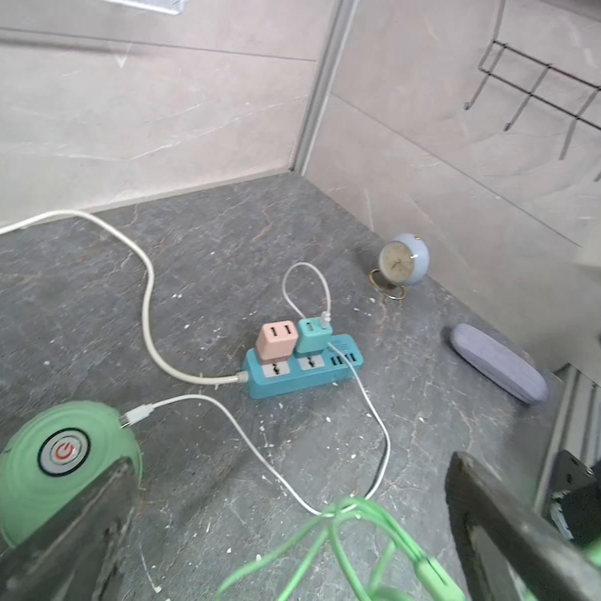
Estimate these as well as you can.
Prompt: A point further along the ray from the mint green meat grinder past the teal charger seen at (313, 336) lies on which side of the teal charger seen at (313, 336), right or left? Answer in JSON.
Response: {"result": "right"}

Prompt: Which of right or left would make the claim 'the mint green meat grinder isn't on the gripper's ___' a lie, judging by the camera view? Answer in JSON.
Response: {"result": "left"}

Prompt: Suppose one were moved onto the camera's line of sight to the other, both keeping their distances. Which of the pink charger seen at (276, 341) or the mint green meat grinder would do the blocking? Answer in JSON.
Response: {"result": "the mint green meat grinder"}

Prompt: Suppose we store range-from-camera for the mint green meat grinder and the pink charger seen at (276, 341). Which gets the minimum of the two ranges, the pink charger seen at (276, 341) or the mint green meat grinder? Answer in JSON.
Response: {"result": "the mint green meat grinder"}

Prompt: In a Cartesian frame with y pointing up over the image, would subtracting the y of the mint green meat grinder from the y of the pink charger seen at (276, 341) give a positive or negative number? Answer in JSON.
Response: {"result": "positive"}

